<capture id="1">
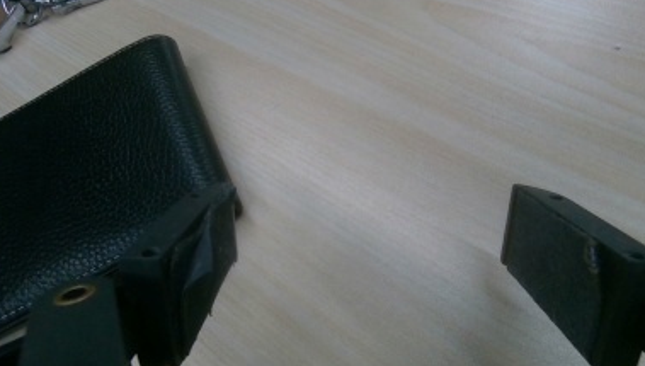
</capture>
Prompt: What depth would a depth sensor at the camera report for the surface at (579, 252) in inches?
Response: The camera is 2.7 inches from the surface at (579, 252).

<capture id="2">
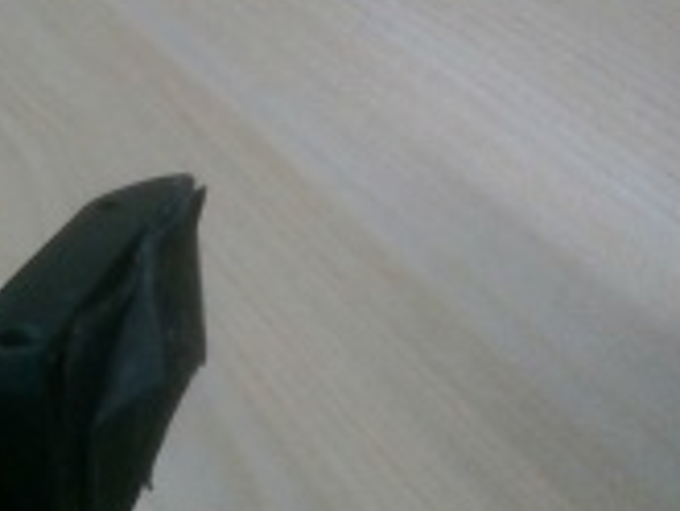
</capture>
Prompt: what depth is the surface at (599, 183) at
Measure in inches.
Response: Approximately 5.7 inches.

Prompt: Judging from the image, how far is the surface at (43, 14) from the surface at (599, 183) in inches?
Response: About 5.3 inches apart.

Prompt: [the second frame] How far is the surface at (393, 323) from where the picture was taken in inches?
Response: About 5.8 inches.

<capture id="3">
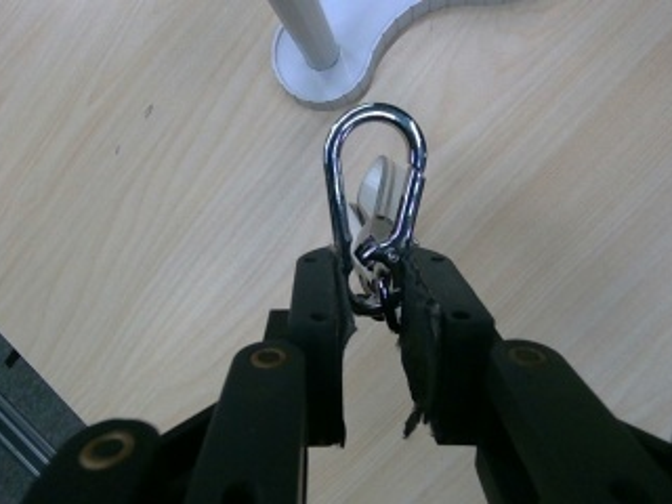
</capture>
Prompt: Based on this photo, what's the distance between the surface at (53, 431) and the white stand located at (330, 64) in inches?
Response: I'd say 44.9 inches.

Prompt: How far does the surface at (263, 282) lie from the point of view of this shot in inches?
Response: That's 11.1 inches.

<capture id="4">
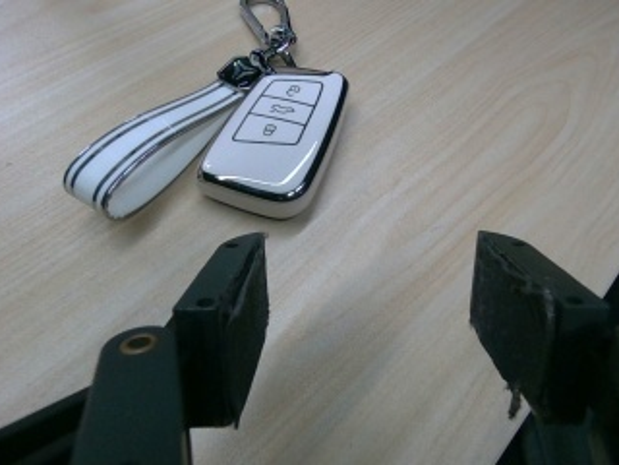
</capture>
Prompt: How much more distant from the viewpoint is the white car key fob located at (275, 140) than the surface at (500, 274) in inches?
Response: It's 2.5 inches deeper.

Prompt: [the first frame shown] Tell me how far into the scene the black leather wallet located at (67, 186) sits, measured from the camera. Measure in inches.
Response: It's roughly 5.8 inches from the lens.

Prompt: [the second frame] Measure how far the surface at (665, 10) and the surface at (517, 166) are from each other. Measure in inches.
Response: They're about 1.5 inches apart.

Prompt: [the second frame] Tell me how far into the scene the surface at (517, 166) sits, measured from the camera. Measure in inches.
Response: I'd say 5.9 inches.

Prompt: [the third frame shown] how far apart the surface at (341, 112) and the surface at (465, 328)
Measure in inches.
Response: My estimate is 8.7 inches.

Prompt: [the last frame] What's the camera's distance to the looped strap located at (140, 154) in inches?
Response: Roughly 5.5 inches.

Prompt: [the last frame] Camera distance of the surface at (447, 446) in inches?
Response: About 4.6 inches from the camera.

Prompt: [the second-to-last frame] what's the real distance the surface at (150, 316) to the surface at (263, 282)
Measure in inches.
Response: Best guess: 3.2 inches.

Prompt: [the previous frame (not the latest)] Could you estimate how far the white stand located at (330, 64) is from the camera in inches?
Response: It's roughly 9.9 inches from the lens.

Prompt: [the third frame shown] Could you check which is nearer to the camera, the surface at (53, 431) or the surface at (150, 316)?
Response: The surface at (150, 316), by the look of it.

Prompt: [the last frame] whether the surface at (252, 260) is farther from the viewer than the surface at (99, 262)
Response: no

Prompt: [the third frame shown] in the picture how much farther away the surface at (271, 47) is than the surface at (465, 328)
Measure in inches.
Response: by 8.1 inches

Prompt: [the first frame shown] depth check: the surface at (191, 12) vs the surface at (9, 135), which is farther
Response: I'd go with the surface at (191, 12).

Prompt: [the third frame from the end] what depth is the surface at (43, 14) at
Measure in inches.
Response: Close to 8.1 inches.

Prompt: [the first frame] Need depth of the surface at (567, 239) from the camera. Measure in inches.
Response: It's roughly 2.8 inches from the lens.

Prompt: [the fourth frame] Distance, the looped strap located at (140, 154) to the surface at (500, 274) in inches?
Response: roughly 4.5 inches

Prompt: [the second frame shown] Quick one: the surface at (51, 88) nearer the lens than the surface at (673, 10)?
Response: no

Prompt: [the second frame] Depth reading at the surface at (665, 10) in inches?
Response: Estimated at 5.9 inches.

